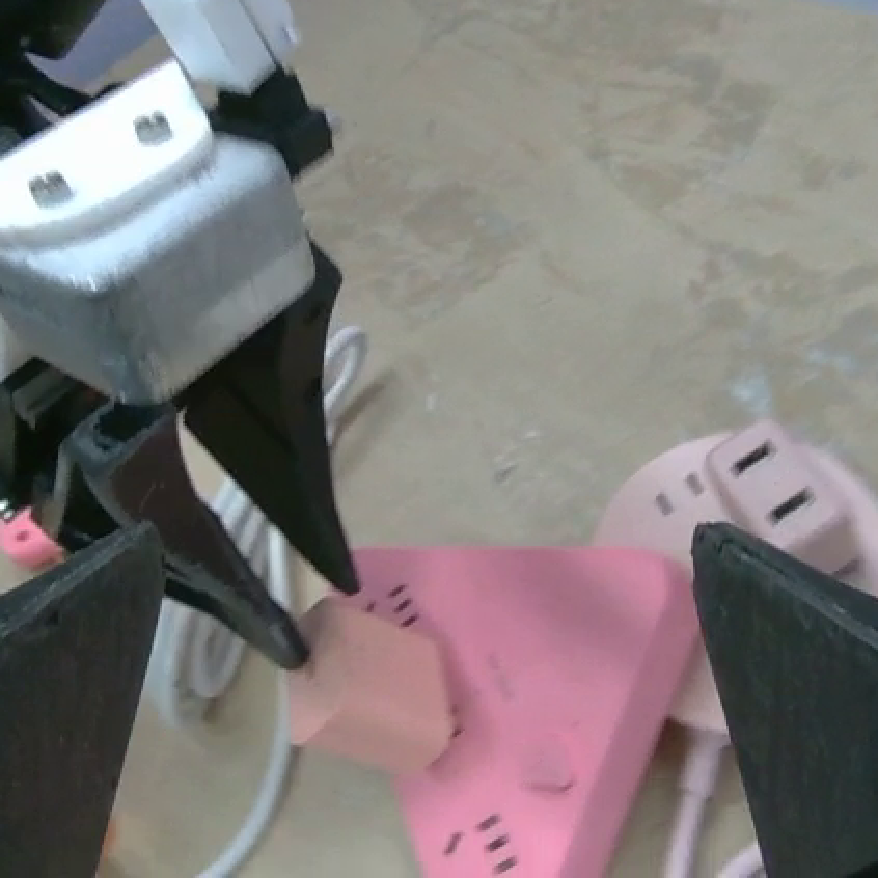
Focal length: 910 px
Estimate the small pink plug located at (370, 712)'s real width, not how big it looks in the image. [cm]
~4.8 centimeters
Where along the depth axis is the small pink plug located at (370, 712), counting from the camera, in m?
~0.256 meters
